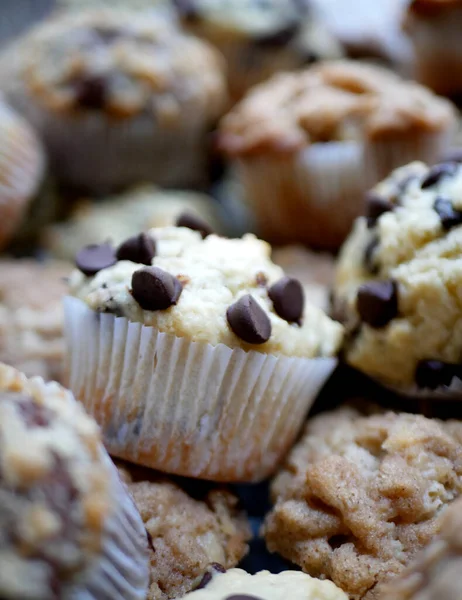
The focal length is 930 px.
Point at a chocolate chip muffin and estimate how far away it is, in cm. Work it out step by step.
Location: (196, 352)
Endpoints: (76, 270), (300, 422)
Apparent size = √((300 - 76)² + (422 - 270)²) = 271 px
Physical size ≈ 5.7 cm
Depth = focal length × physical size / apparent size = 930 × 5.7 / 271 = 19.6 cm
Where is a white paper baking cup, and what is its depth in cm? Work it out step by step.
Location: (187, 397)
Endpoints: (69, 363), (299, 429)
Apparent size = √((299 - 69)² + (429 - 363)²) = 239 px
Physical size ≈ 5.0 cm
Depth = focal length × physical size / apparent size = 930 × 5.0 / 239 = 19.5 cm
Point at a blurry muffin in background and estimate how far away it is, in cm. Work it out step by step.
Location: (327, 144)
Endpoints: (243, 184), (437, 96)
Apparent size = √((437 - 243)² + (184 - 96)²) = 213 px
Physical size ≈ 6.1 cm
Depth = focal length × physical size / apparent size = 930 × 6.1 / 213 = 26.6 cm
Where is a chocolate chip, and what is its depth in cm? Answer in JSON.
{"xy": [155, 288], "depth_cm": 18.6}
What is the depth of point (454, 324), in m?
0.19
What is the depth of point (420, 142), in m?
0.26
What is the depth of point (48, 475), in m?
0.15
